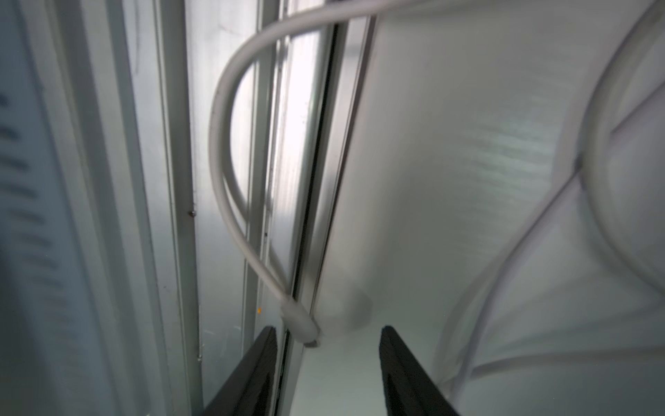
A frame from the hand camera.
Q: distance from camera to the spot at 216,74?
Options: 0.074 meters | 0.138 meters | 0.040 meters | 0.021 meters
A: 0.074 meters
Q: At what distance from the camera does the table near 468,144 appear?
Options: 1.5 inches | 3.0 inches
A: 3.0 inches
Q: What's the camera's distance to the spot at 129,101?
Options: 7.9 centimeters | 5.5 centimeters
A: 7.9 centimeters
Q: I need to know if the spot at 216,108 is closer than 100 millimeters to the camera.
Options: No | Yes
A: Yes
